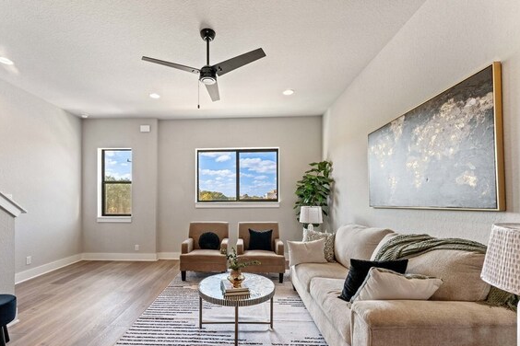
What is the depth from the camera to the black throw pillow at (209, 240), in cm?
443.8
